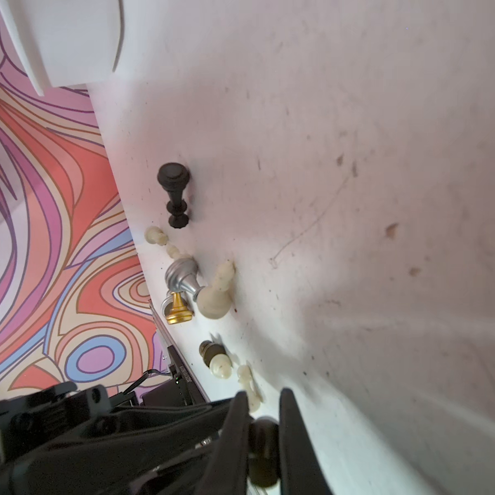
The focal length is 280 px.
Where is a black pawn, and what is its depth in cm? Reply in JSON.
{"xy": [172, 174], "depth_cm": 16.3}
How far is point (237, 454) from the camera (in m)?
0.067
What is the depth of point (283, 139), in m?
0.088
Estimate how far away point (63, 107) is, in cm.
54.8
